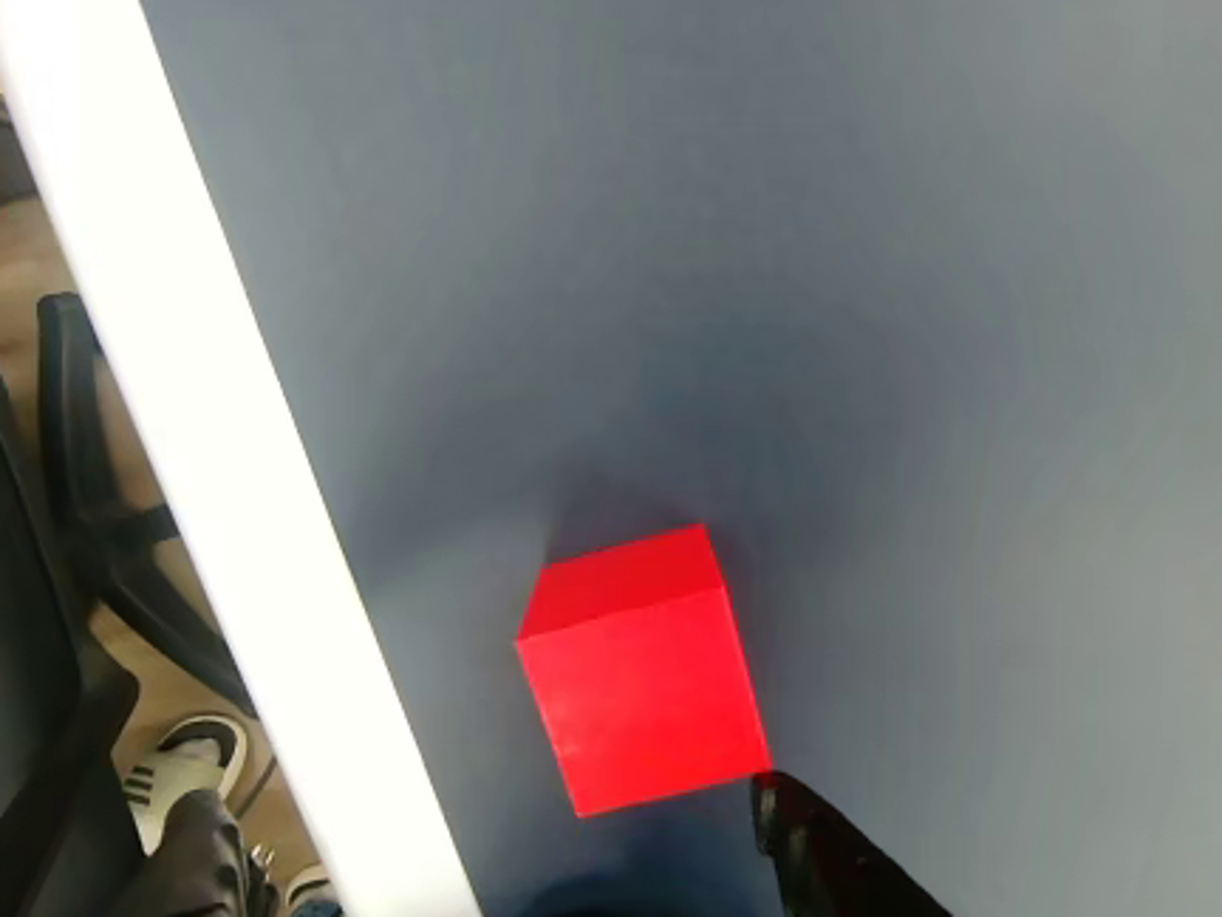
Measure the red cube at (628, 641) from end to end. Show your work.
True size ≈ 4.7 cm
Endpoints: (604, 551), (670, 797)
Size in pixels = √((670 - 604)² + (797 - 551)²) = 255 px
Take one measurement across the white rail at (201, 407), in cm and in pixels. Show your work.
True size ≈ 3.1 cm
Endpoints: (139, 431), (277, 380)
Size in pixels = √((277 - 139)² + (431 - 380)²) = 147 px
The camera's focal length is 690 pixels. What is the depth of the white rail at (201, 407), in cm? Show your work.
Depth = focal length × true size / size in pixels = 690 × 3.1 / 147 = 14.6 cm
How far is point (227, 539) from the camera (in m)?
0.151
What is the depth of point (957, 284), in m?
0.134
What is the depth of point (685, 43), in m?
0.123
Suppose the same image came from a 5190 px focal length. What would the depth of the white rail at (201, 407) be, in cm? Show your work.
Depth = focal length × true size / size in pixels = 5190 × 3.1 / 147 = 109.4 cm
